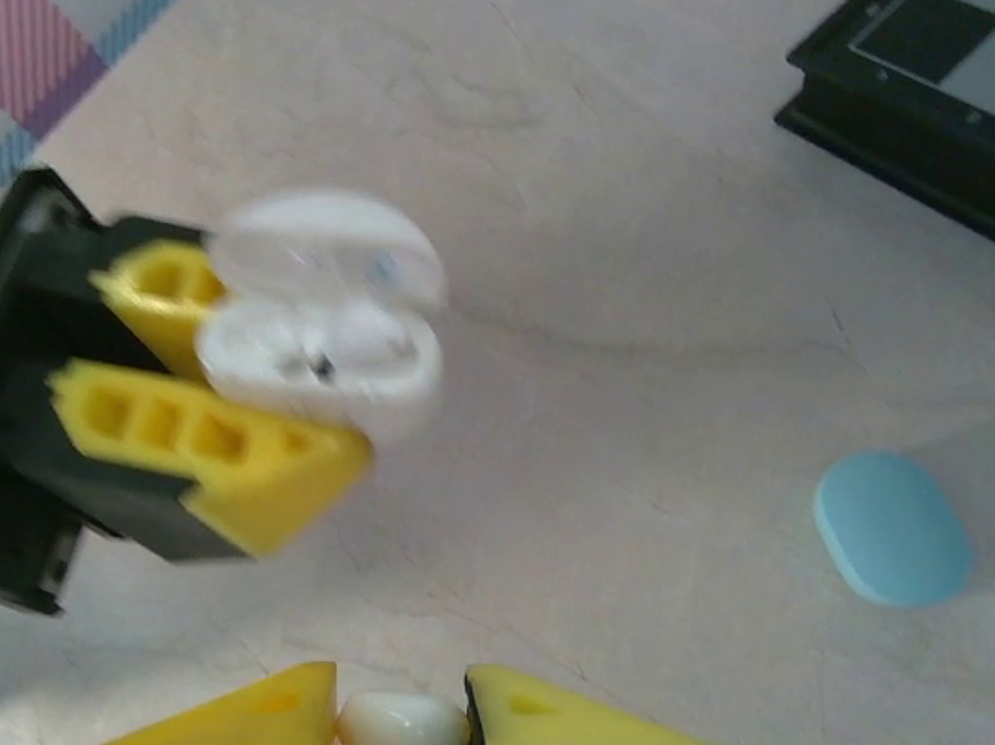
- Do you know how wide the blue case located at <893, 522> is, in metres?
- Around 0.044 metres, I'd say.
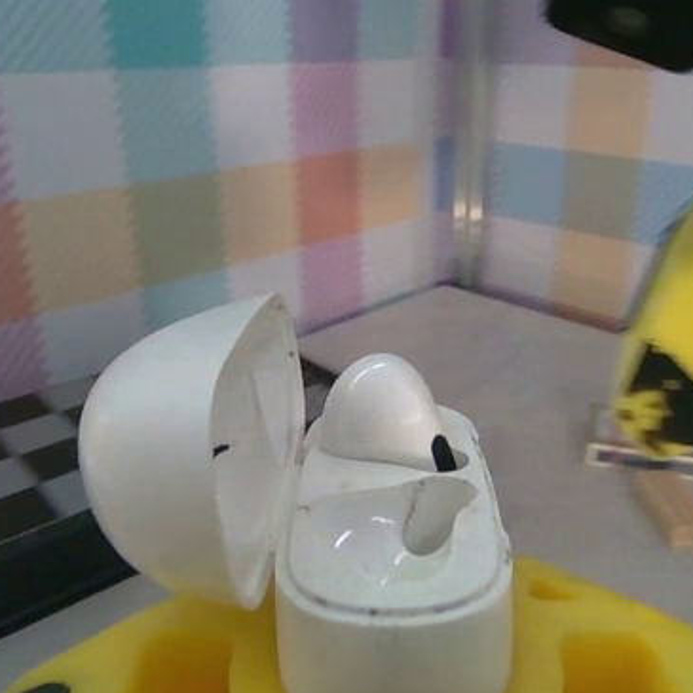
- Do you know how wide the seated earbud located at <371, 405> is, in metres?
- Around 0.012 metres, I'd say.
